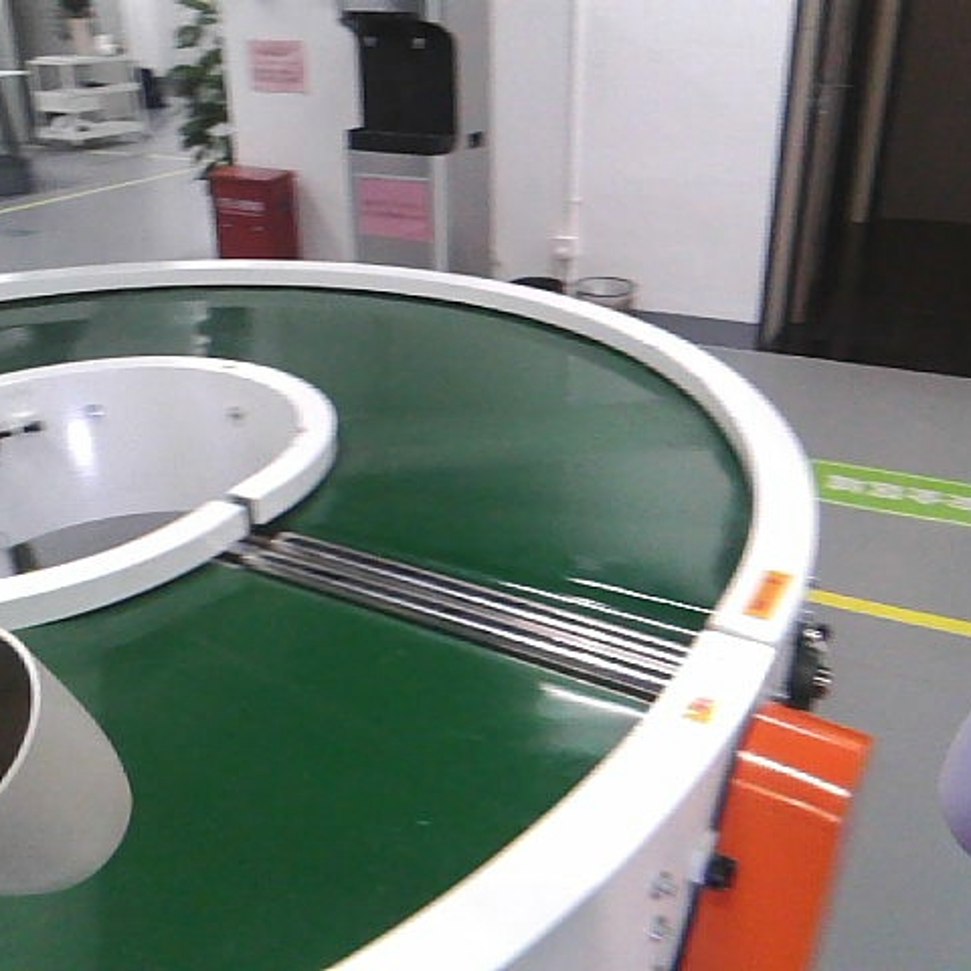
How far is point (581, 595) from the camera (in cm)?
96.3
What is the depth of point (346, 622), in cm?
91.1
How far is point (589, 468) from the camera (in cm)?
122.0
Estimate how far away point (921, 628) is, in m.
2.314
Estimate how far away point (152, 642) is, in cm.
89.2
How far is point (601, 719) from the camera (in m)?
0.791
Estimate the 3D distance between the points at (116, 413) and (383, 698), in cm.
82.1
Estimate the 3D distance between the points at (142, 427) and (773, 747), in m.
1.082
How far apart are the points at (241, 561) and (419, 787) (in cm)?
37.2
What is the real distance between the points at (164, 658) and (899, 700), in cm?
164.6
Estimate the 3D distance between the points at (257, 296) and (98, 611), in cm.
110.4
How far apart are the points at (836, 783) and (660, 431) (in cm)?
66.1
